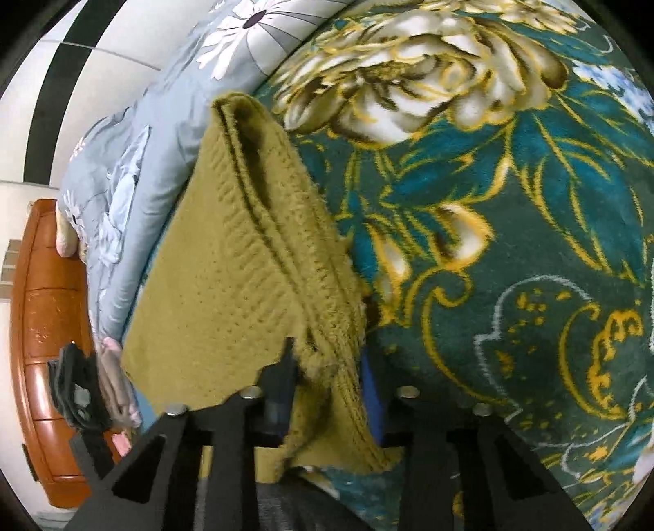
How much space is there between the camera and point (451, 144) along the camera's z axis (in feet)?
0.346

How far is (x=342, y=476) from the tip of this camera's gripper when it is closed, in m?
0.096

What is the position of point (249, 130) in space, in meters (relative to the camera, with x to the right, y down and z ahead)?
(-0.048, -0.094, 0.130)

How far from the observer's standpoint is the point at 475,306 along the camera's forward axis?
0.323 feet

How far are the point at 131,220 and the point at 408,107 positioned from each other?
45.4 cm

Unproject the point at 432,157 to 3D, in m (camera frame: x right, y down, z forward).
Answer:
(0.056, -0.065, 0.112)

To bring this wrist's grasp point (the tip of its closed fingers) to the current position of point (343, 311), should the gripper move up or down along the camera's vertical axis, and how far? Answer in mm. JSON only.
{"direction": "up", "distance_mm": 23}

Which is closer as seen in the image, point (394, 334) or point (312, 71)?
point (394, 334)

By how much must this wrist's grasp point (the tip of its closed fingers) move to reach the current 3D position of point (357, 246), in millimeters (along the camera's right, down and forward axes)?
(16, -55, 6)

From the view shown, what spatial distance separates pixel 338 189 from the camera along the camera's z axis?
0.475 ft

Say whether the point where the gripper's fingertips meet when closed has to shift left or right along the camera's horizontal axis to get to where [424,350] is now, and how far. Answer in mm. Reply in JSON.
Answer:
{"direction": "right", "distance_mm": 46}

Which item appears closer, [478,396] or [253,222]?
[478,396]

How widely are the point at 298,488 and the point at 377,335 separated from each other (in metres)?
0.140

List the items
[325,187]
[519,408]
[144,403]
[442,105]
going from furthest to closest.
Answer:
[144,403], [325,187], [442,105], [519,408]

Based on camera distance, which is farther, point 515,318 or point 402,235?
point 402,235

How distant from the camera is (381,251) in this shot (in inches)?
5.02

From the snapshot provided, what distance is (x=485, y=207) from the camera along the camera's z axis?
9.7cm

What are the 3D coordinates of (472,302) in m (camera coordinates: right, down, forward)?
(0.066, 0.010, 0.099)

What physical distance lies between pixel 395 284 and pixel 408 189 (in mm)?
50

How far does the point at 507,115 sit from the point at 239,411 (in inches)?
7.08

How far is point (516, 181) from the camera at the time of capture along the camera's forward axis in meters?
0.087

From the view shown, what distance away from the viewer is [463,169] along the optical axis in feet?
0.336

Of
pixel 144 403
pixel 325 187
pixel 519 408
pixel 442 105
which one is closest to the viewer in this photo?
pixel 519 408

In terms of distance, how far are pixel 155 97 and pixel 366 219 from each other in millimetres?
875

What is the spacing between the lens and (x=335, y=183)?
0.480 feet

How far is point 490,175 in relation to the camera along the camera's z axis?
94 millimetres

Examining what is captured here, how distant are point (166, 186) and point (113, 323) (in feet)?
1.475
